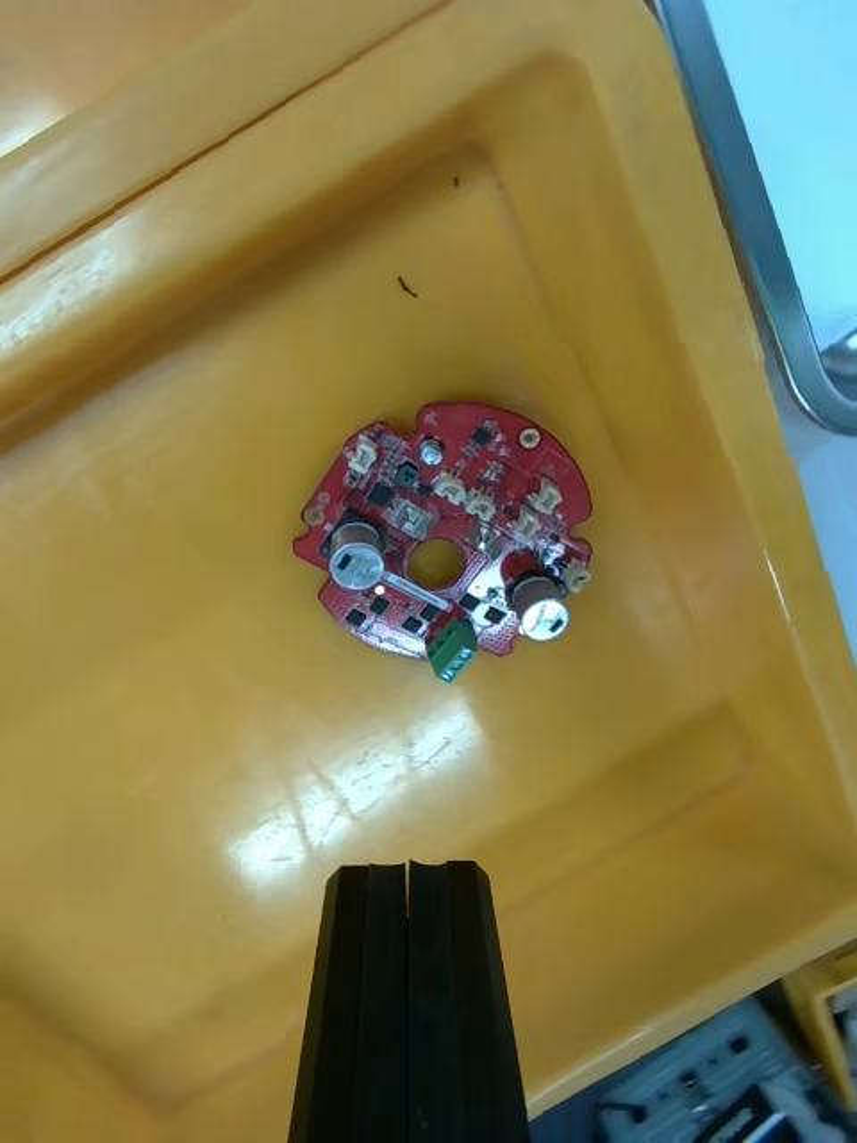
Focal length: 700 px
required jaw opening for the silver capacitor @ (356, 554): 1.5 cm
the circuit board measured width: 8.4 cm
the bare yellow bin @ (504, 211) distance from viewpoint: 20.0 cm
